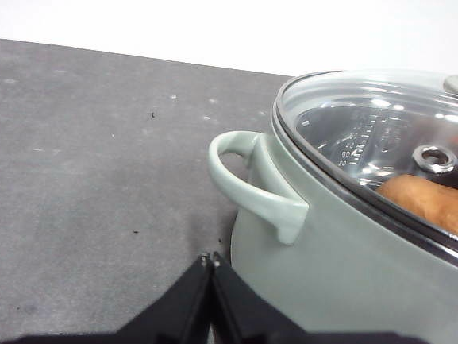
nearest to the jaws — the steamer @ (331, 263) or the lid @ (379, 135)? Answer: Looks like the steamer.
am i left of the orange-brown potato @ (422, 199)
Yes or no? Answer: Yes
Give me the depth of the orange-brown potato @ (422, 199). Answer: It's 9.2 inches away.
